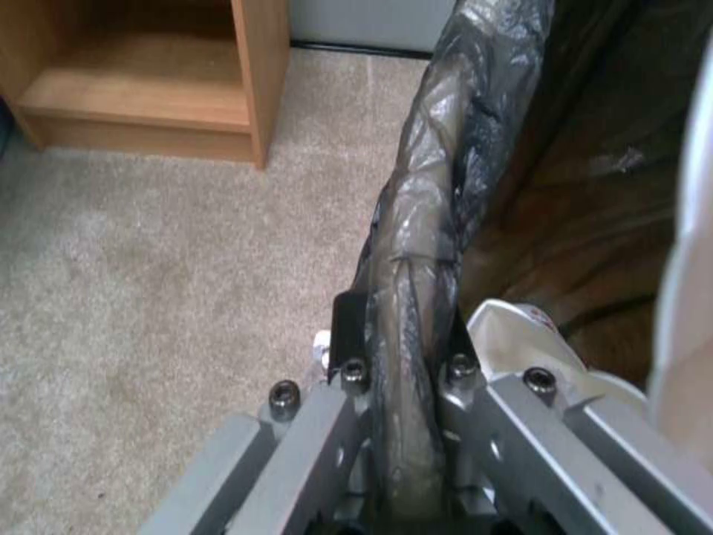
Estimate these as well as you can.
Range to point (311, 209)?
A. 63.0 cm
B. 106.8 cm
A. 63.0 cm
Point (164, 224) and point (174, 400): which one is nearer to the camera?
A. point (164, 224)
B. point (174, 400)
B. point (174, 400)
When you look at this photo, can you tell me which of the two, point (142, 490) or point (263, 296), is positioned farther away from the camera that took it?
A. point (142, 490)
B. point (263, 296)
B. point (263, 296)
